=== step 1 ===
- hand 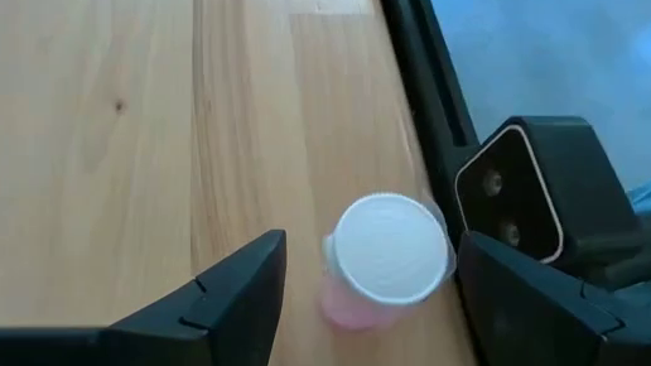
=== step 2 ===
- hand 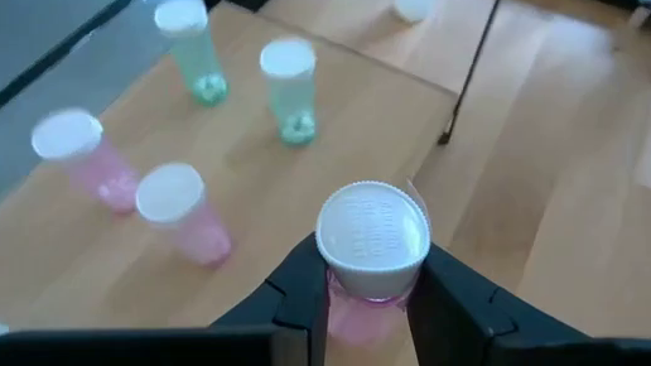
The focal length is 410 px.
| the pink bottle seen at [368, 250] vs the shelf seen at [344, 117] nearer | pink bottle |
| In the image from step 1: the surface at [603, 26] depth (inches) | 58 |
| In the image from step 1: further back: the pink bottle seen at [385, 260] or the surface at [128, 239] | surface at [128, 239] |
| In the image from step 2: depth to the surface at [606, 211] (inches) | 11 |
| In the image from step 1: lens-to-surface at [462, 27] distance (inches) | 54 |
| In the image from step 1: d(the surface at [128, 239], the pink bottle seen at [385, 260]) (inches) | 4 |
